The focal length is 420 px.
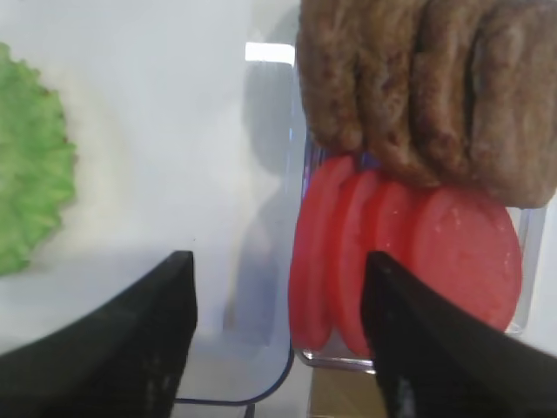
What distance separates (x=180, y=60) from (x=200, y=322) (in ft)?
0.452

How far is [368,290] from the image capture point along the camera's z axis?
0.113 m

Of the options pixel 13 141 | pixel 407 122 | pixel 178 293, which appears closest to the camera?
pixel 178 293

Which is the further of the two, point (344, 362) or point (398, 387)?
point (344, 362)

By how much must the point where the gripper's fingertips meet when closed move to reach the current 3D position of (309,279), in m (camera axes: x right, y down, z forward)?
(0.011, 0.004, 0.028)

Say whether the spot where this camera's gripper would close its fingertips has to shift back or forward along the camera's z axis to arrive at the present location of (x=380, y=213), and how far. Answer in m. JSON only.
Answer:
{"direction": "forward", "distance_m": 0.053}

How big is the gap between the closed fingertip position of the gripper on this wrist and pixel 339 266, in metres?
0.044

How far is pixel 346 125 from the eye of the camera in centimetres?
15.8

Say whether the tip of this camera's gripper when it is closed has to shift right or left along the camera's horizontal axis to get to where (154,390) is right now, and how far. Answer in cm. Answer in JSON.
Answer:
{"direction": "left", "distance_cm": 2.6}

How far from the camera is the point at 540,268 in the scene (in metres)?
0.228

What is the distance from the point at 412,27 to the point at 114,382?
0.494ft

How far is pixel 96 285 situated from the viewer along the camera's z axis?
227mm

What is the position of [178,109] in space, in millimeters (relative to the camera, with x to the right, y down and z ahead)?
(-53, -45, 221)

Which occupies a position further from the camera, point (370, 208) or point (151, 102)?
point (151, 102)

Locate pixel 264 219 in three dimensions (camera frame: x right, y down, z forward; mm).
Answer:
(-9, 12, 224)

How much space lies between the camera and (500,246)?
0.212m

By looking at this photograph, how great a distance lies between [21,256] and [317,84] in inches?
6.40

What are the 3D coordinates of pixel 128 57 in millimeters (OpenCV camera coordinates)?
(-78, -71, 219)

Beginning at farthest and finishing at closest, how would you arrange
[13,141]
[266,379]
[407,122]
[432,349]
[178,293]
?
1. [266,379]
2. [13,141]
3. [407,122]
4. [178,293]
5. [432,349]

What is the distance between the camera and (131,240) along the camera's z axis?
22.5 cm

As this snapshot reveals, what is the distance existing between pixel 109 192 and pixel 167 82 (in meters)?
0.065

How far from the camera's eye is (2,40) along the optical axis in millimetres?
219

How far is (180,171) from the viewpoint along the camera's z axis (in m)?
0.223

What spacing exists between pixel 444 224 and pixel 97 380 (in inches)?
6.42

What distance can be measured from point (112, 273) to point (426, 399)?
190 mm

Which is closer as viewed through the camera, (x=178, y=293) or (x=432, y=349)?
(x=432, y=349)

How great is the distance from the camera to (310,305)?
0.155 metres
